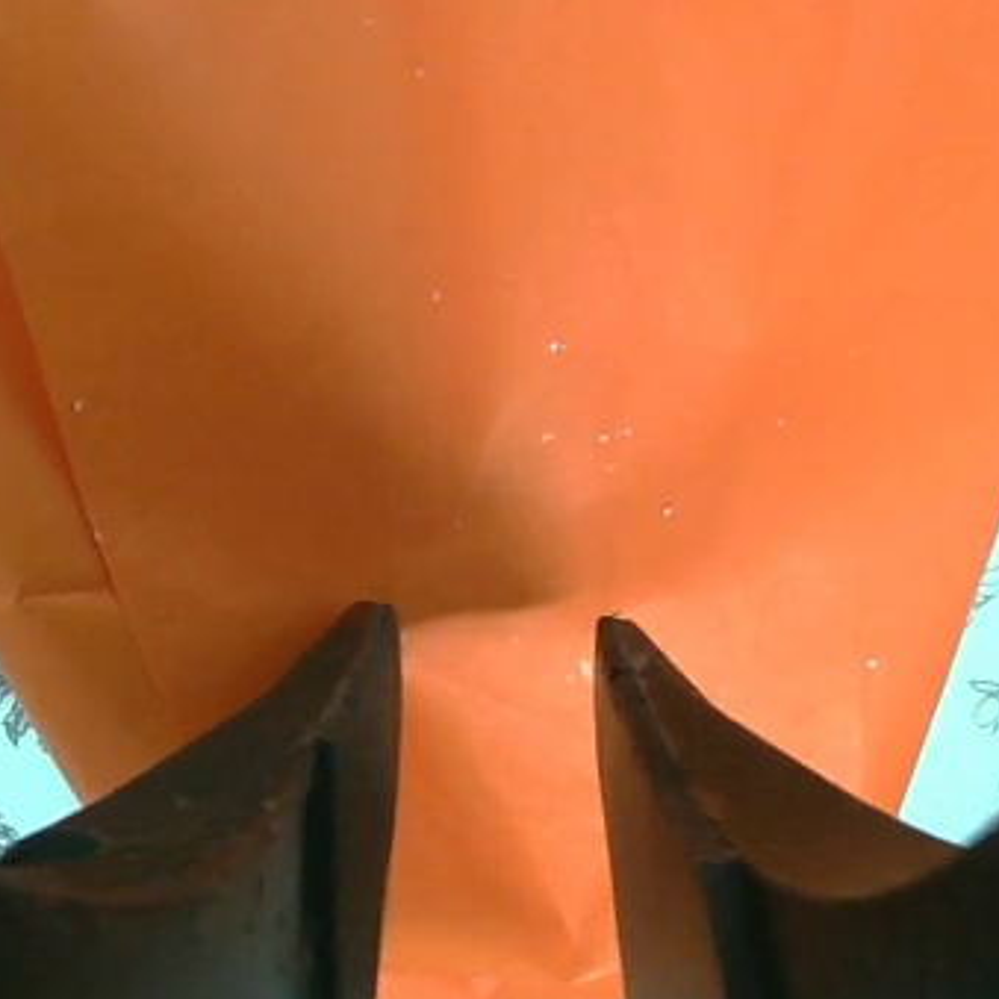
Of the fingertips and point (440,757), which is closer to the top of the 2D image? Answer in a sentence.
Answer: The fingertips are closer to the top edge than point (440,757).
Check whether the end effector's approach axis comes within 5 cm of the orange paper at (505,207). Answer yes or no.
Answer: Yes
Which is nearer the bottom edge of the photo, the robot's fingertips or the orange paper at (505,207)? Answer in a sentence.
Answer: The robot's fingertips are closer to the bottom edge than the orange paper at (505,207).
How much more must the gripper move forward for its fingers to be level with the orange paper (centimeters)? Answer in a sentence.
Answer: The remaining forward travel before the fingers are even with the orange paper is 3.6 cm.
